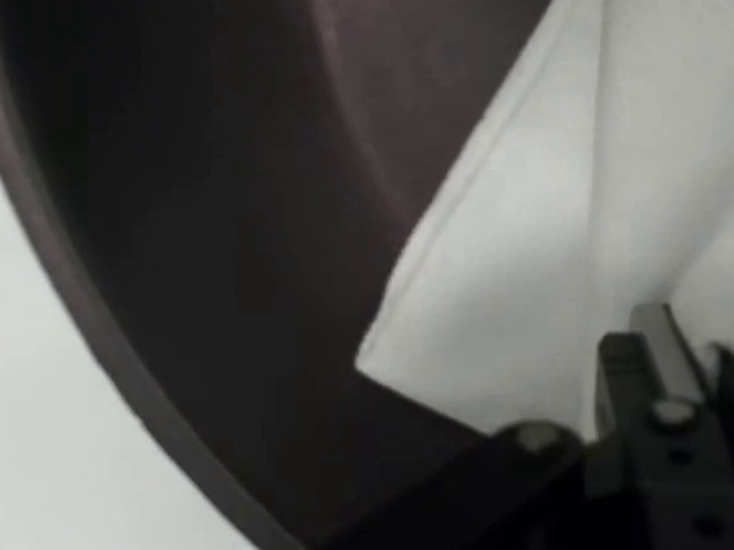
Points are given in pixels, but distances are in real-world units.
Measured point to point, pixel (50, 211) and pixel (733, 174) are 4.5 inches apart.
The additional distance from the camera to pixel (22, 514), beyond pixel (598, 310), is 2.8 inches.
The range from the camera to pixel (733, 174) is 6.3 inches.
